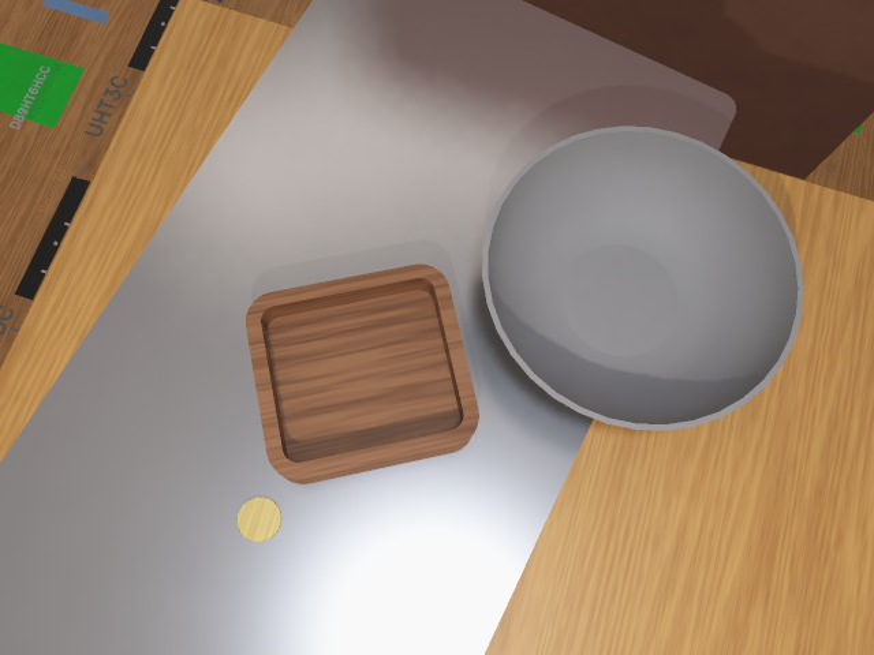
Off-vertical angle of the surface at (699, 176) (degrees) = 26
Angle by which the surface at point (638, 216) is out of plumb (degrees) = 57
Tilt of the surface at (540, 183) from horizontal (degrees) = 63
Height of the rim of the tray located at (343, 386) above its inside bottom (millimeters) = 20
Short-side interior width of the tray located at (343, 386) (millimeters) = 84
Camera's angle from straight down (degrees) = 17
